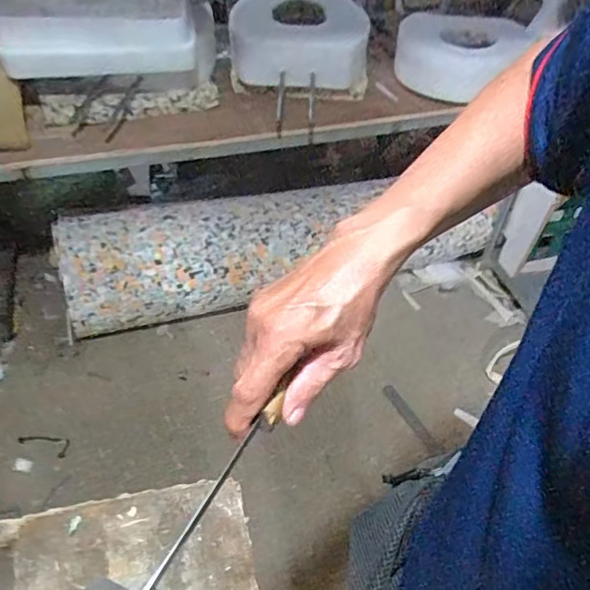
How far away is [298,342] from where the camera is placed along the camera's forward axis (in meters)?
0.329

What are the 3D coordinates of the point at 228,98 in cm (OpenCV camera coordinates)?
(-18.5, -51.4, 158.1)

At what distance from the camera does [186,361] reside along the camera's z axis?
1.712 m

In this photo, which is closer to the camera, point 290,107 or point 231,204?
point 290,107

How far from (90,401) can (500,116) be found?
149.6cm

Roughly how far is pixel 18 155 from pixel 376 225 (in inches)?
49.60

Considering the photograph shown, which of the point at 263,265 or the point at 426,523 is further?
the point at 263,265

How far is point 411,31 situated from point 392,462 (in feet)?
4.204

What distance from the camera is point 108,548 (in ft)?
1.881

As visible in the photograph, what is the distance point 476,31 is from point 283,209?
0.770 meters

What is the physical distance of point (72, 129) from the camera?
1451 mm

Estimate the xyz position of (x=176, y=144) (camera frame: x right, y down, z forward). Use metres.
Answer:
(-0.306, -0.365, 1.456)

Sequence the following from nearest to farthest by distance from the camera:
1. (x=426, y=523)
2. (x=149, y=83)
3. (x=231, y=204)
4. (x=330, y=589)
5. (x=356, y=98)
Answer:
(x=426, y=523), (x=330, y=589), (x=149, y=83), (x=356, y=98), (x=231, y=204)

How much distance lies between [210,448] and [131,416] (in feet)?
0.881

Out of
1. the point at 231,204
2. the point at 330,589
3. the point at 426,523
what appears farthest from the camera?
the point at 231,204

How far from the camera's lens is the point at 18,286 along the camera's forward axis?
1926mm

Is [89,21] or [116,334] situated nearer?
[89,21]

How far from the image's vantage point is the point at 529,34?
175.7cm

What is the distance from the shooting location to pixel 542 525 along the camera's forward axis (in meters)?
0.334

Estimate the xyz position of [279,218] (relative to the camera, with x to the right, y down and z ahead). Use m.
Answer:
(-0.055, -0.233, 1.850)

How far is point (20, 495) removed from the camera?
4.467 ft

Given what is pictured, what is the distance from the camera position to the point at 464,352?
5.869 feet

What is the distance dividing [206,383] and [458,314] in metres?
0.954
